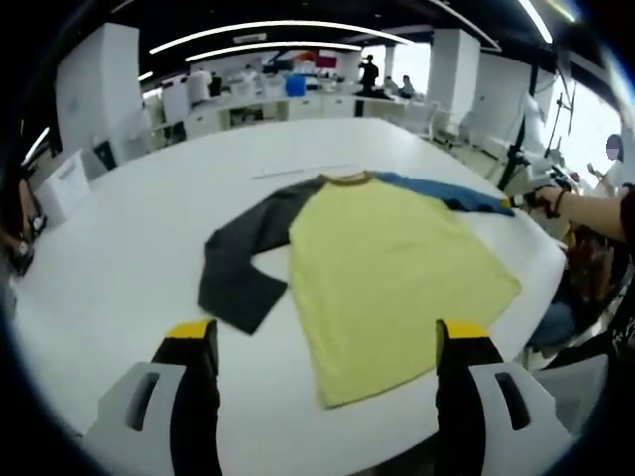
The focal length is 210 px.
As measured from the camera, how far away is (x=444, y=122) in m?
2.750

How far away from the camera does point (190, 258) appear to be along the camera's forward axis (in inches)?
11.54

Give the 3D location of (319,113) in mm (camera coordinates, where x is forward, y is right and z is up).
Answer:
(2101, -62, 1359)

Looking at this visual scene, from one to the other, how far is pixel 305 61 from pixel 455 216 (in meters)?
5.925

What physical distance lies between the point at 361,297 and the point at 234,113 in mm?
4645

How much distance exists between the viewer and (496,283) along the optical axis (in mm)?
261

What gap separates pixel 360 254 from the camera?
0.308 metres

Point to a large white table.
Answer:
[119, 257]

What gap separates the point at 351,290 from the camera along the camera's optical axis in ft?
0.864

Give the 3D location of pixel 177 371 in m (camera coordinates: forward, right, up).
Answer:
(0.053, -0.058, -0.053)

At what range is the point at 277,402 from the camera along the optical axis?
158 mm

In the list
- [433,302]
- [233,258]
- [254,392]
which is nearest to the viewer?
[254,392]

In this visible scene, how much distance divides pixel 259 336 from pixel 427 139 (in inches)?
107.13

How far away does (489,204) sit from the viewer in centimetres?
43.7

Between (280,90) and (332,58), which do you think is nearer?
(280,90)

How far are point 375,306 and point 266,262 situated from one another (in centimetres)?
16.4

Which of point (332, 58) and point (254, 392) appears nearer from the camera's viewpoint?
point (254, 392)

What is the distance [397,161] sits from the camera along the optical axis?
59.4cm
